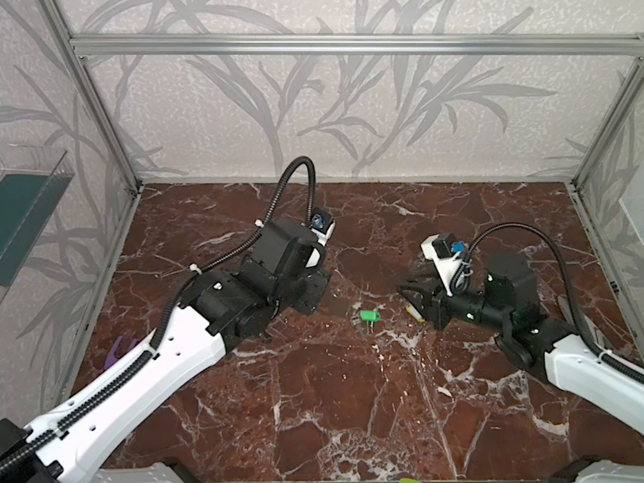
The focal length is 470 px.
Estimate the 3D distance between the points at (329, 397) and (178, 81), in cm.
74.8
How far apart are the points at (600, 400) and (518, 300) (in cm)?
15.0
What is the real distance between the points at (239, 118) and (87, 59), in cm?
33.7
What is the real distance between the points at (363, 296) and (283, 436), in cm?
32.8
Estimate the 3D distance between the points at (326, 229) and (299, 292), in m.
0.097
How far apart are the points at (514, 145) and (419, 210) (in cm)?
30.6
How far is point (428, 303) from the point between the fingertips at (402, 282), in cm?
8.1
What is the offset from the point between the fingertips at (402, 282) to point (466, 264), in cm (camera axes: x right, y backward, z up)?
8.1, 11.1, 4.2
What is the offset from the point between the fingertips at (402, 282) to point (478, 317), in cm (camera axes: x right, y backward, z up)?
10.0, 10.9, -3.8
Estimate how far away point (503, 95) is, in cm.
109.1
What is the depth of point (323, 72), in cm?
103.9
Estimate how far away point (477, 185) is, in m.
1.240
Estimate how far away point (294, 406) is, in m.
0.873
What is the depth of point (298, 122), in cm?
114.3
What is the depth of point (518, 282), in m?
0.630
